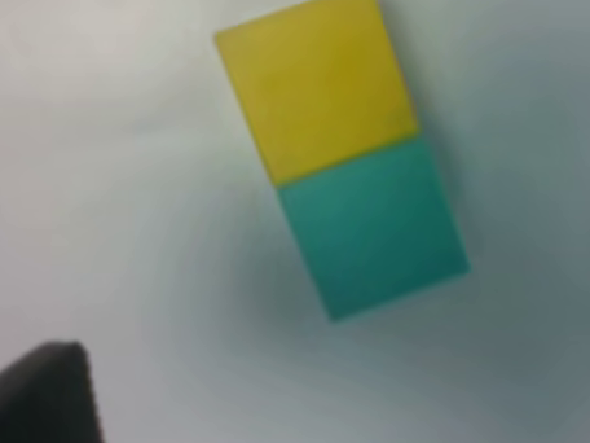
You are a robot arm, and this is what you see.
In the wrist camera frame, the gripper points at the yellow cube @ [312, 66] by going up.
